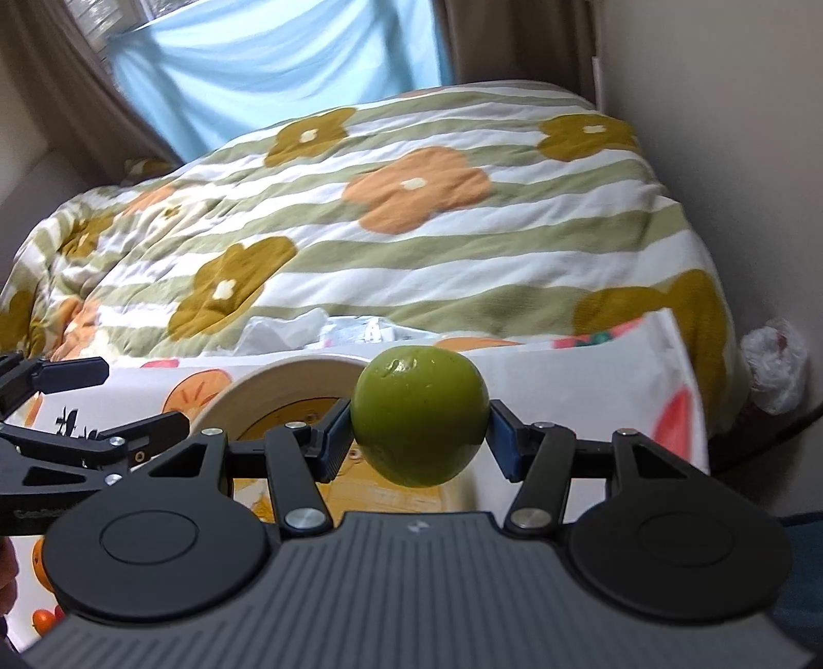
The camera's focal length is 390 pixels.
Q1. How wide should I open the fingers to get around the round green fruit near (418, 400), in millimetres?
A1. Approx. 44mm

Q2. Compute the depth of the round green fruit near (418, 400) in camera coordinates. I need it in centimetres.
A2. Approx. 11.4cm

